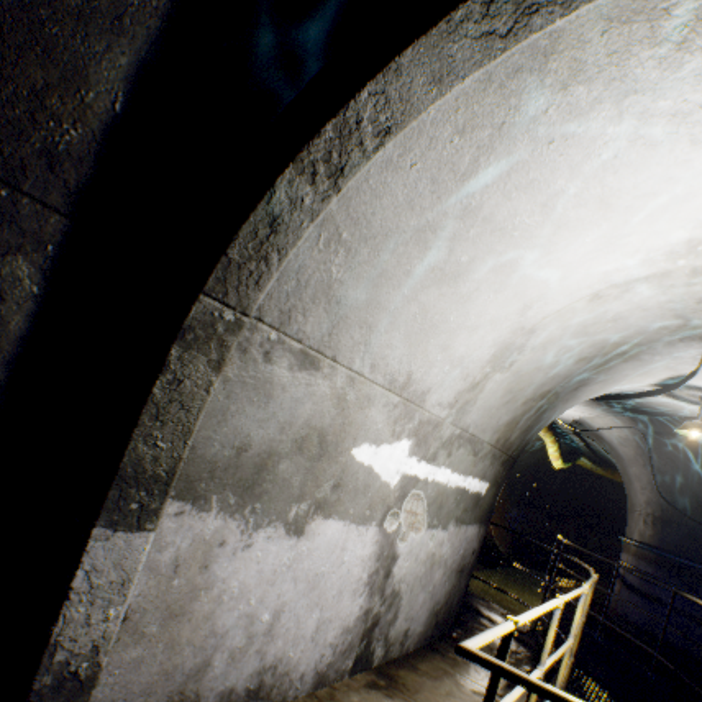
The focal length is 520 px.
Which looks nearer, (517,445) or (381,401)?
(381,401)

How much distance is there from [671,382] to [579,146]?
5.08 metres

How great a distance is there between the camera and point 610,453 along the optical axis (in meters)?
11.1

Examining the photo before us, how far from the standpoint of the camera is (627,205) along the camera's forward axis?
308 cm

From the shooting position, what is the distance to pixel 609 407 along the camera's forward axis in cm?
859

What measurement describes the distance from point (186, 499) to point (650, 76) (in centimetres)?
281

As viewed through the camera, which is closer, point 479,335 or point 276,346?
point 276,346

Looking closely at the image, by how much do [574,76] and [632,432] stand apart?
28.8 feet

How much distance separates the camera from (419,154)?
246cm

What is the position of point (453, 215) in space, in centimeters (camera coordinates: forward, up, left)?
(284, 71, -56)

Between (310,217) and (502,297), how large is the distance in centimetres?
194

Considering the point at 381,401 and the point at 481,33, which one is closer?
the point at 481,33

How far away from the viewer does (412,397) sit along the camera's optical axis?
380 cm

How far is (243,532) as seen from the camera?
2822mm

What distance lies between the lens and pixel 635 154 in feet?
8.90

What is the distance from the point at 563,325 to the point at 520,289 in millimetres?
930

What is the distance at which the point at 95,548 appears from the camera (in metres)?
1.94

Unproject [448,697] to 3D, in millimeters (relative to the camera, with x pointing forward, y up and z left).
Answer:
(4129, -2974, -832)

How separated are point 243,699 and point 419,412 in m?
2.21

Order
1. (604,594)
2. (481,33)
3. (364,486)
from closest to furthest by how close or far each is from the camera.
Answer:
(481,33), (364,486), (604,594)

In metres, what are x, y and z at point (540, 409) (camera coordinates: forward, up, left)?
(5.80, -0.68, -2.19)

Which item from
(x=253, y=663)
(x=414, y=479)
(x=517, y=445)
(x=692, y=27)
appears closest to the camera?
(x=692, y=27)

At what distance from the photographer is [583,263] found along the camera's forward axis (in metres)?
3.59
